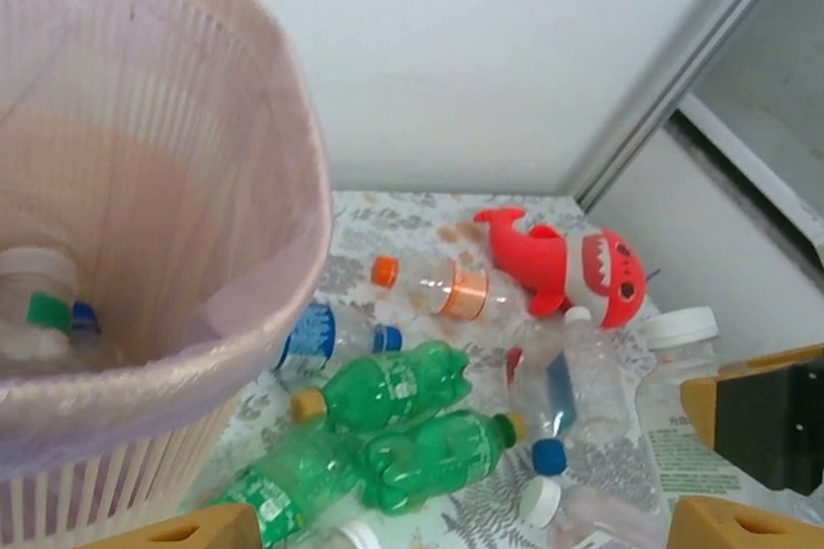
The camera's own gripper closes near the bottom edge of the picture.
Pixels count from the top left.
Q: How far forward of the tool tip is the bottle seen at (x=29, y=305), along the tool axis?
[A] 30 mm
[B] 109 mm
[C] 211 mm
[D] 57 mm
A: C
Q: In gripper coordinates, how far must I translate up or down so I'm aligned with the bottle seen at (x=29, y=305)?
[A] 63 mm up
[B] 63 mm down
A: B
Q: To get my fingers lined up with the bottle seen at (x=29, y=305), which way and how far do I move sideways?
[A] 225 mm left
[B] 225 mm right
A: A
